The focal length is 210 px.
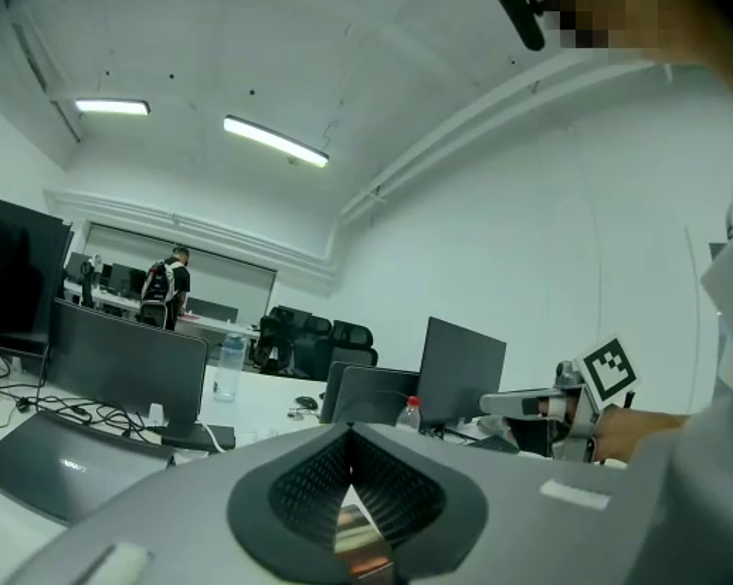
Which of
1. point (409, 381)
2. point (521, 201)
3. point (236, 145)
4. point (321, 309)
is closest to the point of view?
point (409, 381)

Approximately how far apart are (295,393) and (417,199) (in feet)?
7.916

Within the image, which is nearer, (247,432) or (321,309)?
(247,432)

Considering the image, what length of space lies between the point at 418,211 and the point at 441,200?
331 millimetres

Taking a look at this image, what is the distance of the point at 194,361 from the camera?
1.386 feet

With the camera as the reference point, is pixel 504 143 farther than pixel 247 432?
Yes

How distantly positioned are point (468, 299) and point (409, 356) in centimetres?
72.9

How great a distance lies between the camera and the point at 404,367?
1.867m

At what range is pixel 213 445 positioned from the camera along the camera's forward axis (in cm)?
35.0

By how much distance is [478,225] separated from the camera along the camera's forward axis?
1624 mm

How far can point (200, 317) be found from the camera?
2548 millimetres

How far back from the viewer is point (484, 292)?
1434mm

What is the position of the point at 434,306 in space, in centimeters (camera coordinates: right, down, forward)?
(58.3, 11.5, 179.8)

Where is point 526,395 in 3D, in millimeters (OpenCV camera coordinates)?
(187, 113, 199)

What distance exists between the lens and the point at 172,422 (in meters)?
0.355

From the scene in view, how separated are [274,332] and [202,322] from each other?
1047 mm

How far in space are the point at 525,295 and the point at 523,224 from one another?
501mm

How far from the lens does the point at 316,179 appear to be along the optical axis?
3245 millimetres

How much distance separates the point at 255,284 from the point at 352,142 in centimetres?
262.5

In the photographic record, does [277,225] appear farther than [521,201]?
Yes

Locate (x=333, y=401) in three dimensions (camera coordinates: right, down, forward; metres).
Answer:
(-0.103, 0.354, 0.631)

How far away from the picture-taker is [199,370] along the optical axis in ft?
1.398

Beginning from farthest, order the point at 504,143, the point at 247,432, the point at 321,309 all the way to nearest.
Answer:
1. the point at 321,309
2. the point at 504,143
3. the point at 247,432
